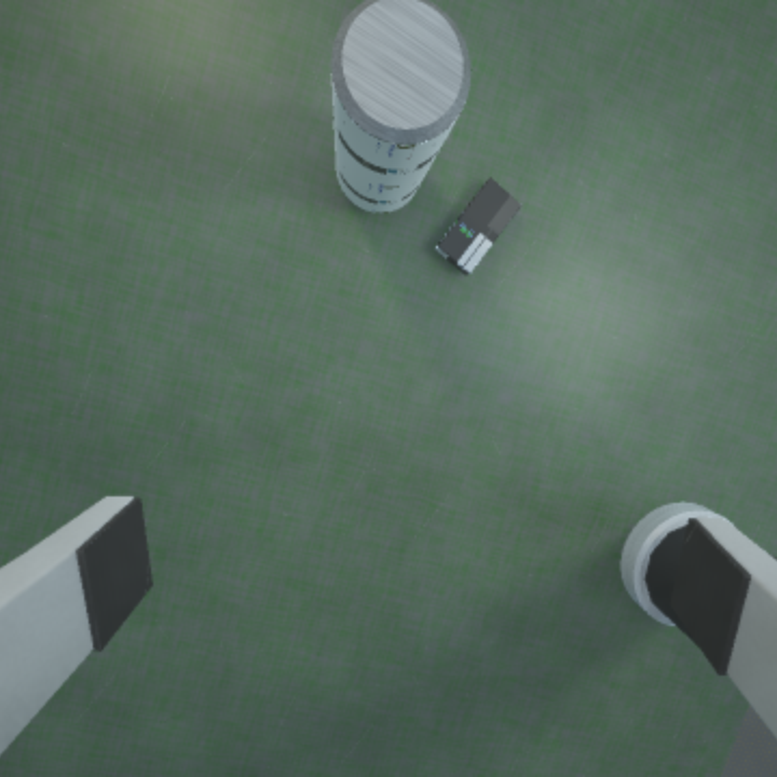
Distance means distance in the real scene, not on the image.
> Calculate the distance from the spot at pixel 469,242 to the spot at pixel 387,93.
14.0 cm.
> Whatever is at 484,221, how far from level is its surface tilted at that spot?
0 degrees.
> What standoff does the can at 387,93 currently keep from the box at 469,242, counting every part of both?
3.1 cm.
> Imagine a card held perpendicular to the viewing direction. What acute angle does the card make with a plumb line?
81 degrees.
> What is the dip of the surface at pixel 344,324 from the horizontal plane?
0 degrees.
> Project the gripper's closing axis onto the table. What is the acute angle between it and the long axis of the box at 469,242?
54 degrees.
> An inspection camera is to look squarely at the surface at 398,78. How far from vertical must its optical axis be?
0 degrees.
